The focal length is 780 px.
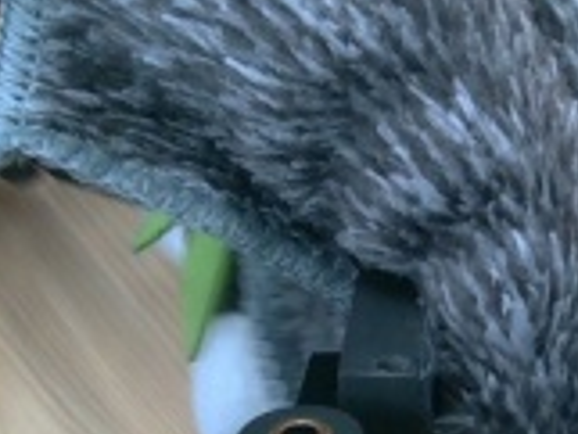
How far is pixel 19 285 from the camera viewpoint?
31.2 cm

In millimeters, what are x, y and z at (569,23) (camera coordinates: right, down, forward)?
(35, -24, 94)

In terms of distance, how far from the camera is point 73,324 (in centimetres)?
29.2

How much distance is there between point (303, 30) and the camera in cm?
8.4

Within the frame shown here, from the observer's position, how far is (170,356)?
0.271 metres

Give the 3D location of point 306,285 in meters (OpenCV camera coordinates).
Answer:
(0.003, 0.009, 0.103)

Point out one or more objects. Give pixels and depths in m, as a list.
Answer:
- grey knit cloth (393, 105): 0.085 m

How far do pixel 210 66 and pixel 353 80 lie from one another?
1.5 centimetres

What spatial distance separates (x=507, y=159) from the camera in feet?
0.270

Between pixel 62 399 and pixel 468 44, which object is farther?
pixel 62 399

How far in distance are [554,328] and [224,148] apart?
0.042 meters

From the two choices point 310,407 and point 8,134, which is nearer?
point 310,407

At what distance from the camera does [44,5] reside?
9.0 centimetres

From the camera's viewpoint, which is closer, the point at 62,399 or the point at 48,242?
the point at 62,399

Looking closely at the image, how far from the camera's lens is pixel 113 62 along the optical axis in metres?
0.091

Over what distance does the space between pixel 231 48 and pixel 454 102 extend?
24 millimetres

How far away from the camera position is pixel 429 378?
7.5 cm

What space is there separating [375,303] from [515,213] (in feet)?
0.060
